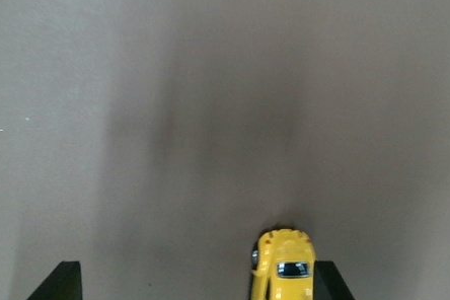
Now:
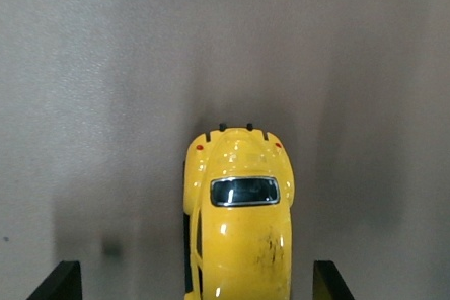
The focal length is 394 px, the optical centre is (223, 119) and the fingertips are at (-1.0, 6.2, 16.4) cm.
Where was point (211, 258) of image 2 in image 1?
out of view
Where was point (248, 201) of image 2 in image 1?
[297, 274]
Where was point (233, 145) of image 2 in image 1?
[286, 242]
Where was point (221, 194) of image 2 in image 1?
[284, 270]
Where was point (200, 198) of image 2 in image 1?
[268, 271]
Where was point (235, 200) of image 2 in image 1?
[291, 273]
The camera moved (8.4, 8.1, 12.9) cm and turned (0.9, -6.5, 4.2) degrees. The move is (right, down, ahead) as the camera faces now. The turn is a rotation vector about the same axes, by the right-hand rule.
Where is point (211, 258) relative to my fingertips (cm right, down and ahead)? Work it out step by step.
Match in image 1: out of view, so can't triangulate
Depth by eye ≈ 14.1 cm
Right of the camera = (x − centre x) × depth / focal length = (211 − 223) × 14.1 / 394 = -0.4 cm
Down from the camera = (y − centre y) × depth / focal length = (258 − 119) × 14.1 / 394 = 5.0 cm
From the fingertips = (right, down, depth) − fingertips = (-0.4, 5.0, 14.1) − (-1.0, 6.2, 16.4) = (0.6, -1.2, -2.3) cm
If I closed now, would that point be between the fingertips? maybe
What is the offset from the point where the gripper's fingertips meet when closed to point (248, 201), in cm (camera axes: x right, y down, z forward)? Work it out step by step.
Match in image 1: (297, 274)
Lens distortion: small
Without the rotation = (297, 274) rotated by (-0.9, 6.5, -4.2) degrees = (357, 278)
Parallax in x = 357 − 248 = 109 px
Pixels from centre = 357 − 223 = 134 px
Depth = (focal length × move right − pixels from centre × move ahead) / parallax = (394 × 8.4 − 134 × 12.9) / 109 = (3309.6 − 1728.6) / 109 = 1581 / 109 = 14.5 cm
Right of the camera = (x − centre x) × depth / focal length = (248 − 223) × 14.5 / 394 = 0.9 cm
Down from the camera = (y − centre y) × depth / focal length = (201 − 119) × 14.5 / 394 = 3.0 cm
From the fingertips = (right, down, depth) − fingertips = (0.9, 3.0, 14.5) − (-1.0, 6.2, 16.4) = (1.9, -3.2, -1.9) cm
If I closed now, would that point be between the fingertips? no
